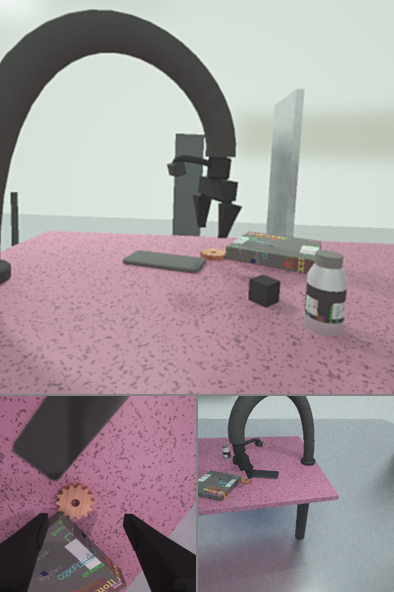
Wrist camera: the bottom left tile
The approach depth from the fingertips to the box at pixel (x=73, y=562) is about 1.5 cm.
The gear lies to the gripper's left.
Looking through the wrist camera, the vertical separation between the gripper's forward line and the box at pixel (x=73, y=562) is 8.9 cm down.
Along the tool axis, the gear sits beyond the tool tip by 3.7 cm.
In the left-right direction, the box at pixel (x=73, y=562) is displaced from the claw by 1.7 cm left.
